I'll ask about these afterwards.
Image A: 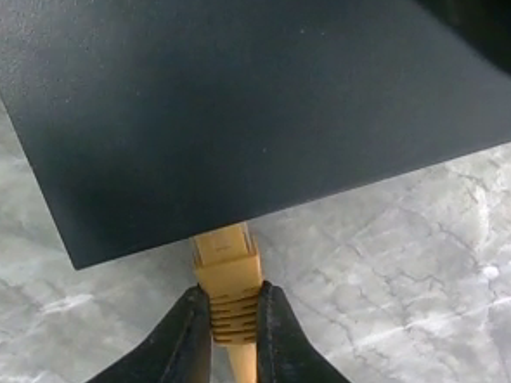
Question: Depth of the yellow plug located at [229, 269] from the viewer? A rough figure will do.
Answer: ~14 cm.

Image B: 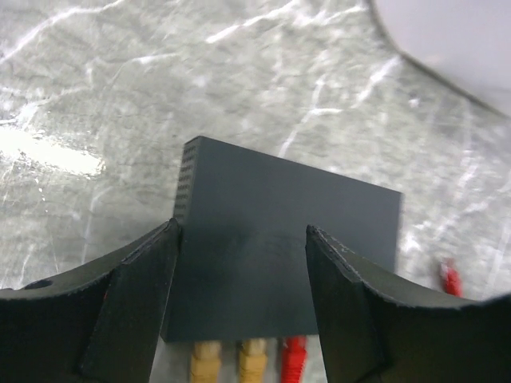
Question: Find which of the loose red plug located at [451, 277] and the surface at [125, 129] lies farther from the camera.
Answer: The loose red plug located at [451, 277].

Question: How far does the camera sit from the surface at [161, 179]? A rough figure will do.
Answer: ~17 cm.

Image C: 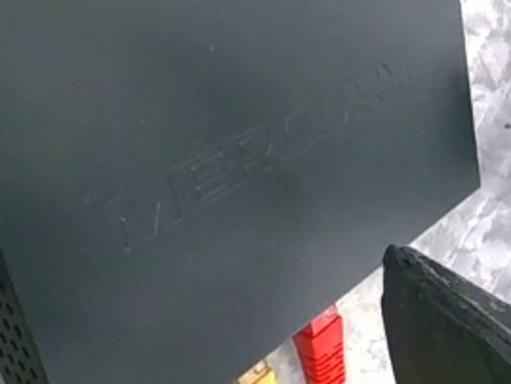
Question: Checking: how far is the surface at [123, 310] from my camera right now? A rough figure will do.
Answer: ~15 cm.

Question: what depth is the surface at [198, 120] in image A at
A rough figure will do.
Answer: ~12 cm.

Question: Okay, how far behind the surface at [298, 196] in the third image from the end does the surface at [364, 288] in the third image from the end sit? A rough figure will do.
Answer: ~4 cm.

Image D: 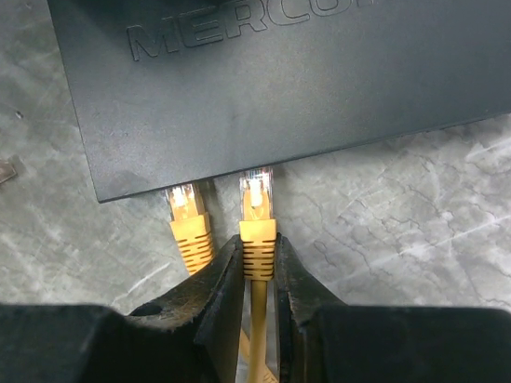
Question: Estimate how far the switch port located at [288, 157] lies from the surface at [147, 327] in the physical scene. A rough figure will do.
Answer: ~9 cm.

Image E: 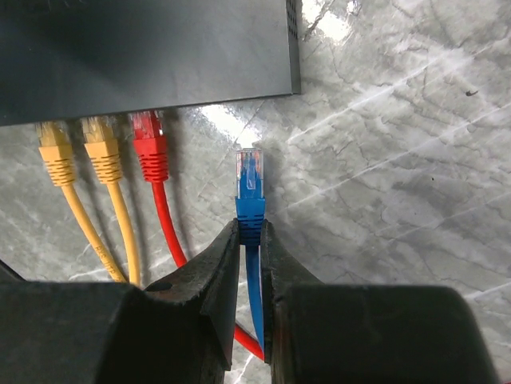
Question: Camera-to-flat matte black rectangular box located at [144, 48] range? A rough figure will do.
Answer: ~13 cm.

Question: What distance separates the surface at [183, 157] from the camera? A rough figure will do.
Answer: ~16 cm.

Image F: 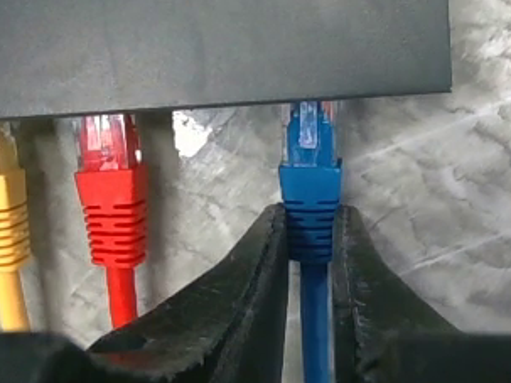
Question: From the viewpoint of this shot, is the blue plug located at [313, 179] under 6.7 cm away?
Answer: No.

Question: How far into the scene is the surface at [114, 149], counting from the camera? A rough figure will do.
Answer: ~15 cm.

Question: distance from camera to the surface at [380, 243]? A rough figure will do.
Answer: ~16 cm.

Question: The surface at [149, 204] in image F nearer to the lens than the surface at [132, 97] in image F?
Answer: No.

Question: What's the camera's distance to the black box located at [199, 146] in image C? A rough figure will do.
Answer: ~16 cm.

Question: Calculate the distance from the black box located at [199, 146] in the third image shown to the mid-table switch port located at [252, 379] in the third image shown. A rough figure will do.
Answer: ~7 cm.

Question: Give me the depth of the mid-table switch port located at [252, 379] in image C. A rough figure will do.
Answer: ~20 cm.

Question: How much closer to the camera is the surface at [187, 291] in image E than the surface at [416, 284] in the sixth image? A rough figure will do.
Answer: 9 cm.

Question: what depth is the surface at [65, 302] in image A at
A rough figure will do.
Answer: ~15 cm.

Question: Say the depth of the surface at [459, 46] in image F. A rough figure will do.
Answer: ~14 cm.

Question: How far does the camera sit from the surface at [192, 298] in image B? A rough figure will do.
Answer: ~15 cm.

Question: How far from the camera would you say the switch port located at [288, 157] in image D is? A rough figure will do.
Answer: ~12 cm.

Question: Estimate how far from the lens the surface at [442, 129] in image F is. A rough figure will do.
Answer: ~15 cm.

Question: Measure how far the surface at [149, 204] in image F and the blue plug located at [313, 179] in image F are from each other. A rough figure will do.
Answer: ~4 cm.

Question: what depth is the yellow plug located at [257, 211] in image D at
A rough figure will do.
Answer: ~14 cm.

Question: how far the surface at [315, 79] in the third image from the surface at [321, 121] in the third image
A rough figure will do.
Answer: ~1 cm.

